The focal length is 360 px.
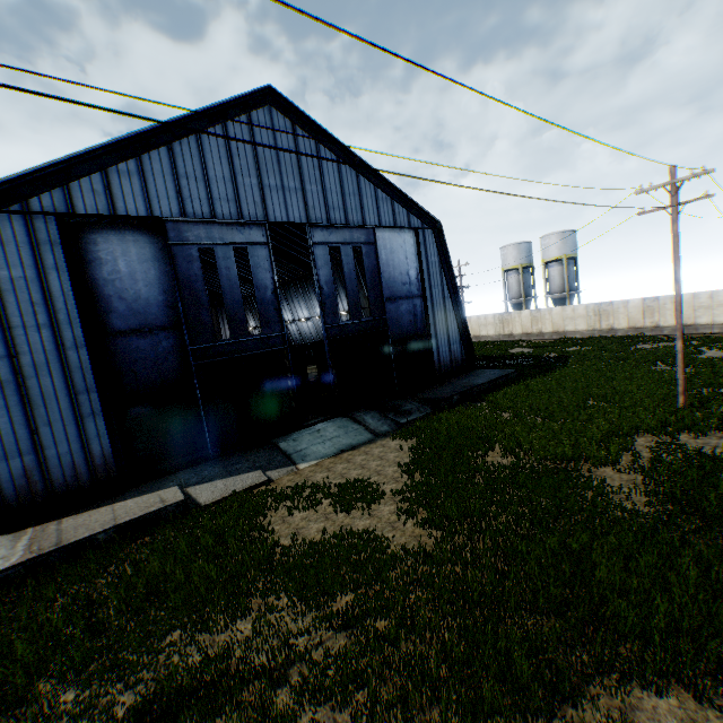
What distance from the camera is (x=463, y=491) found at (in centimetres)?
1108

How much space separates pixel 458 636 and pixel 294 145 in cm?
2093

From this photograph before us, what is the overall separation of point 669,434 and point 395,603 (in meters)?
12.2

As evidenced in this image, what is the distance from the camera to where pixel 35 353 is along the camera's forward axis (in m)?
12.8

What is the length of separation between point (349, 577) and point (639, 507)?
7793 millimetres

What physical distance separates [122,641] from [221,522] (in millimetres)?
3850

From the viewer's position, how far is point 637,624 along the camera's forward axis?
227 inches

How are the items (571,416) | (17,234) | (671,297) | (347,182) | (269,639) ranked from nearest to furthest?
1. (269,639)
2. (17,234)
3. (571,416)
4. (347,182)
5. (671,297)

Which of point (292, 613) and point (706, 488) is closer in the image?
point (292, 613)

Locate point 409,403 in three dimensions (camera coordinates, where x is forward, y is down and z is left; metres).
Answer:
(21.31, 2.50, -2.83)

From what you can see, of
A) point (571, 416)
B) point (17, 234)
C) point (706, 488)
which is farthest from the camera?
point (571, 416)

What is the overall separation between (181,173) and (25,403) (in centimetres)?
1077

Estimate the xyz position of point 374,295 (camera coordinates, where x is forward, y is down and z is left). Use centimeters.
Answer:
(2186, -400, -79)

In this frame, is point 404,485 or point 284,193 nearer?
point 404,485

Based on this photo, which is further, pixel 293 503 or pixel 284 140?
pixel 284 140

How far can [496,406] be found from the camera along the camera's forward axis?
61.9ft

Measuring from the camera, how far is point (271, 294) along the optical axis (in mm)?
17906

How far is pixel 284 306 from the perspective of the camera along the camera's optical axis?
156 ft

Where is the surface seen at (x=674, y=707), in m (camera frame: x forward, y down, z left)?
(5.07, 4.86, -4.40)

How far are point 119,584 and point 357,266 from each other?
28.8 metres

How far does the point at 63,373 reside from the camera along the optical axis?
43.5 feet

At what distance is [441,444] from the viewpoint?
49.5ft

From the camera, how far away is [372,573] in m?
8.35
